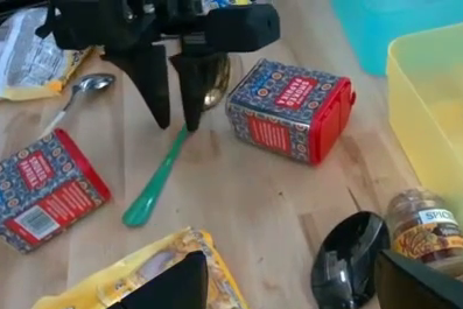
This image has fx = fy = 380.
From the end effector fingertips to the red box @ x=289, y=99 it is 21.0 centimeters.
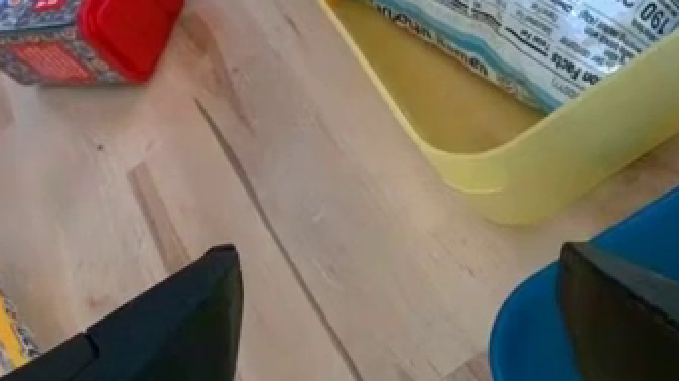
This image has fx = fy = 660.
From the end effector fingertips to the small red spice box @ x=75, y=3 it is 23.9 centimeters.
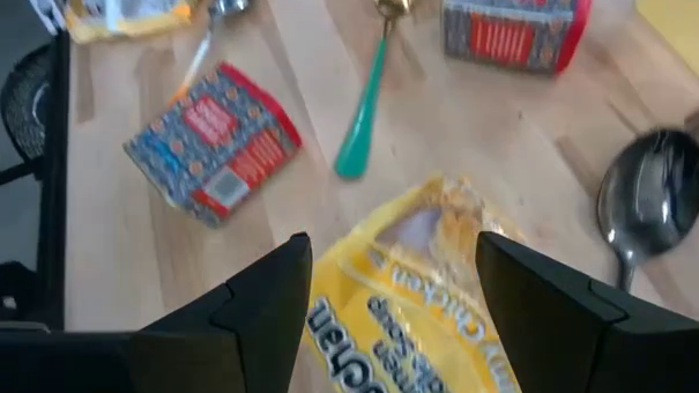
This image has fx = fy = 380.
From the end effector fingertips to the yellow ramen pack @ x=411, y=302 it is 6.4 centimeters.
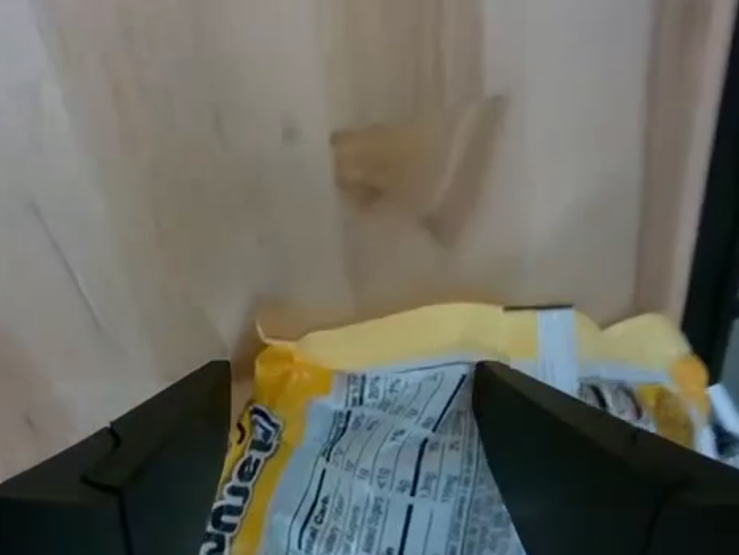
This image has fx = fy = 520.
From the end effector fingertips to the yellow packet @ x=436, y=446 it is 2.0 centimeters.
